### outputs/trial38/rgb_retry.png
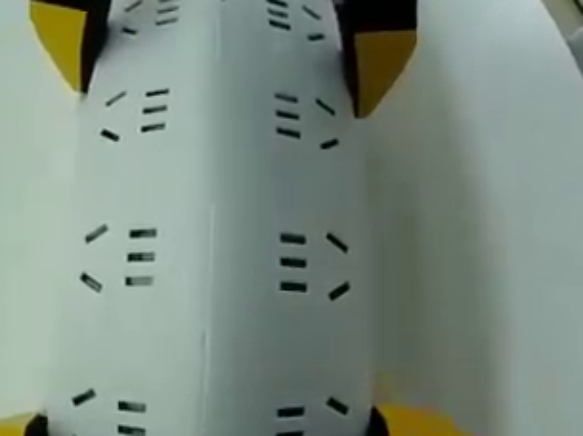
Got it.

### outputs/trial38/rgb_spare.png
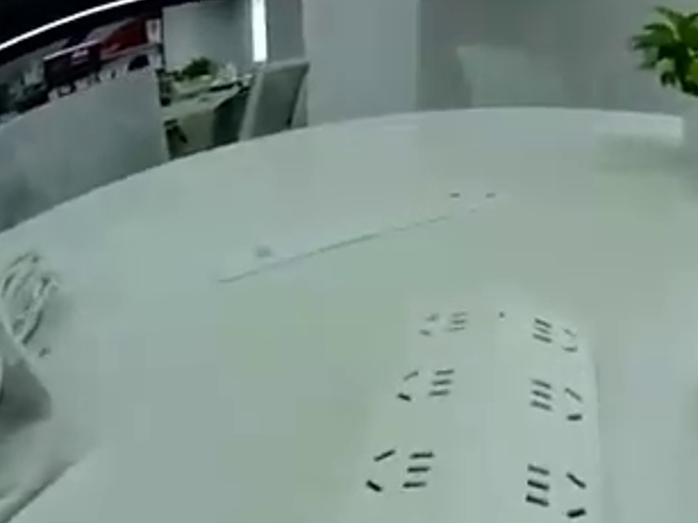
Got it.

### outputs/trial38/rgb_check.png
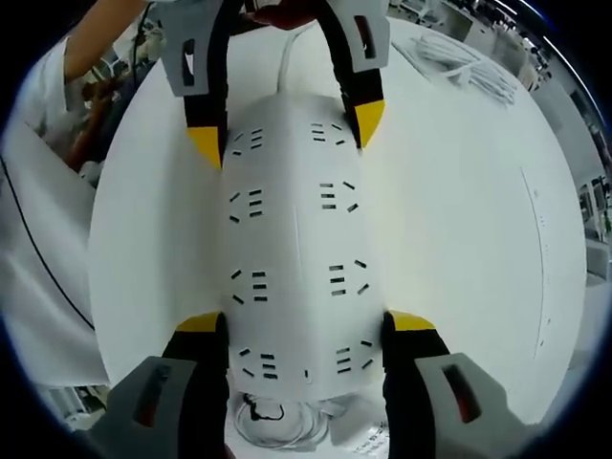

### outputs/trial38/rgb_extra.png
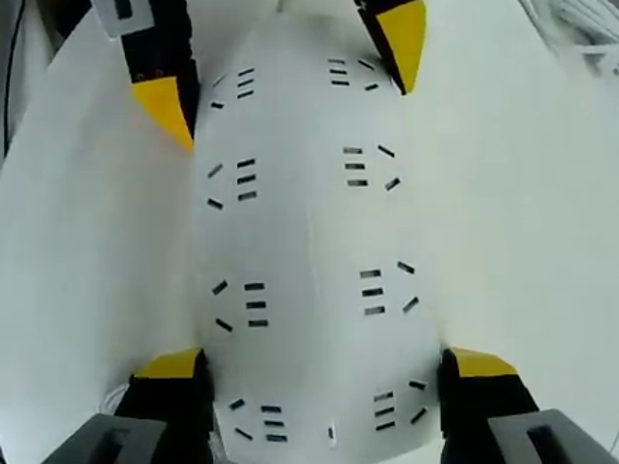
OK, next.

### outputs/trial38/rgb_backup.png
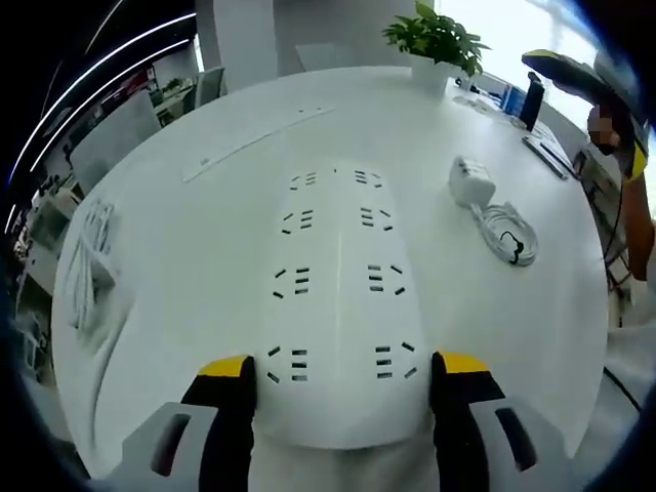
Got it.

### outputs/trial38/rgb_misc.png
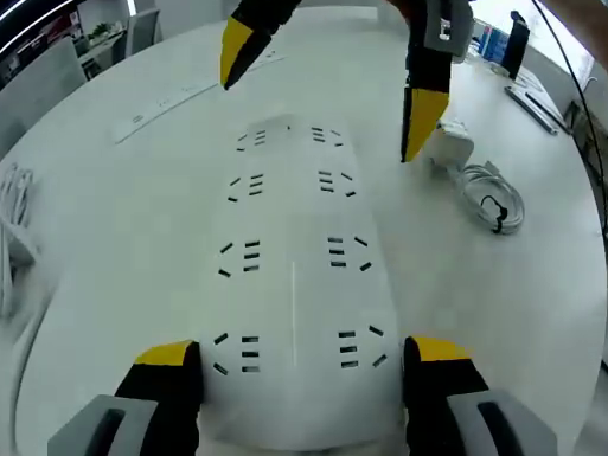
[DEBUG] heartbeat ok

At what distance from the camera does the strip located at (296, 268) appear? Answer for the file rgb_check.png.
3.8 inches.
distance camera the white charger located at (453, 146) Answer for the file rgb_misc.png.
6.8 inches.
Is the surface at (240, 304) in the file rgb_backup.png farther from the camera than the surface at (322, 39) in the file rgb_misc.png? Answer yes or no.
No.
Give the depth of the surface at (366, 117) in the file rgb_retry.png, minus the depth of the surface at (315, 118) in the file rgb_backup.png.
-6.2 inches.
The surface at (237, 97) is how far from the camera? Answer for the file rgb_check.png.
6.4 inches.
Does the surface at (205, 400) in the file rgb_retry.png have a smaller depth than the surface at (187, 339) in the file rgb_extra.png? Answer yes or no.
Yes.
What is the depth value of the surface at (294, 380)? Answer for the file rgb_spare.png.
9.5 inches.
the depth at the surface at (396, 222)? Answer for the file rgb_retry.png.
5.9 inches.
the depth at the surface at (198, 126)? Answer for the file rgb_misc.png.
9.0 inches.
